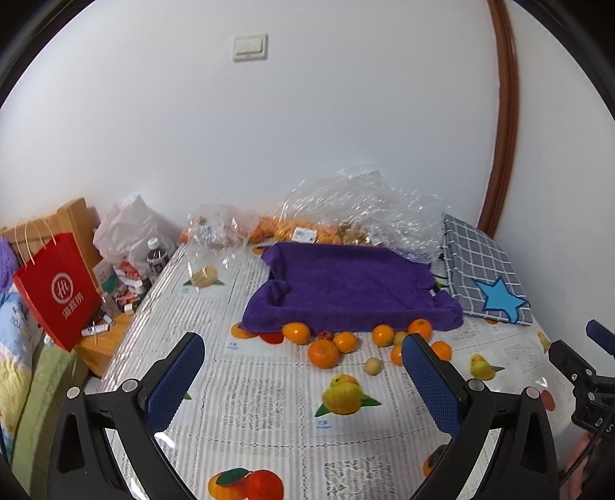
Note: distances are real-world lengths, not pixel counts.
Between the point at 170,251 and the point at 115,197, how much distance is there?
1.125 ft

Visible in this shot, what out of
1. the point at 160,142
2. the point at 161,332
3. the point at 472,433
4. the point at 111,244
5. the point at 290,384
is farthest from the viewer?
the point at 160,142

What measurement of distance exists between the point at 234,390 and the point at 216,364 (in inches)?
2.02

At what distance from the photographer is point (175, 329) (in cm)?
34.2

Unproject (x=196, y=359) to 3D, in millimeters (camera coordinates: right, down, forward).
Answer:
(-50, 44, 97)

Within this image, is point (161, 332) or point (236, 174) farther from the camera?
point (236, 174)

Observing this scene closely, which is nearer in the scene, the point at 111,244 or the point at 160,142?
the point at 111,244

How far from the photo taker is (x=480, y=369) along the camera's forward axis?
11.17 inches

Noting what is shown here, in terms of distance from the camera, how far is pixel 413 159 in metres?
0.581

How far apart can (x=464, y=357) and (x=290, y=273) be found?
1.217ft

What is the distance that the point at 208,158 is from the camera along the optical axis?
57.1cm

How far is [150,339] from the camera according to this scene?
1.034ft

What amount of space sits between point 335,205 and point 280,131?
247 millimetres

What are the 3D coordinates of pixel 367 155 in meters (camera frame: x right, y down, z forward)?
(0.175, -0.305, 0.580)

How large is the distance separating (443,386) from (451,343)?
0.352 metres

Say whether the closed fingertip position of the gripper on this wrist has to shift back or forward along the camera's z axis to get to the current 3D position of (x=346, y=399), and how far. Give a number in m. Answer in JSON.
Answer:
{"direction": "forward", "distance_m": 0.134}

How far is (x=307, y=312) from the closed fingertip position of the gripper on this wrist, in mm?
223

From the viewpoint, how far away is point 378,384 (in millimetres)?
286

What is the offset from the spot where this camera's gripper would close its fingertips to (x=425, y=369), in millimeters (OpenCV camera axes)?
(52, 9, -46)

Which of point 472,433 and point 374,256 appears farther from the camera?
point 374,256

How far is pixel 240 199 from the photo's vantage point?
64.5cm

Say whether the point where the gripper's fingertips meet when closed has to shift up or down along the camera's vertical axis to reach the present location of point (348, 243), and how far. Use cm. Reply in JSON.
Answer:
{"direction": "up", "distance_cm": 9.2}

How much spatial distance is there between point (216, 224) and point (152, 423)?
1.635 ft

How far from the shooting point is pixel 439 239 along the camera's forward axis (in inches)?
19.99

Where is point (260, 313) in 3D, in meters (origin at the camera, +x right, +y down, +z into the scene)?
(-0.067, 0.072, 0.356)

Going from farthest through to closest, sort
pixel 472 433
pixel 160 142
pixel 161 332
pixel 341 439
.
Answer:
pixel 160 142 > pixel 161 332 > pixel 341 439 > pixel 472 433

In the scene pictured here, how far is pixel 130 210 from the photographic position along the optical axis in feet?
1.560
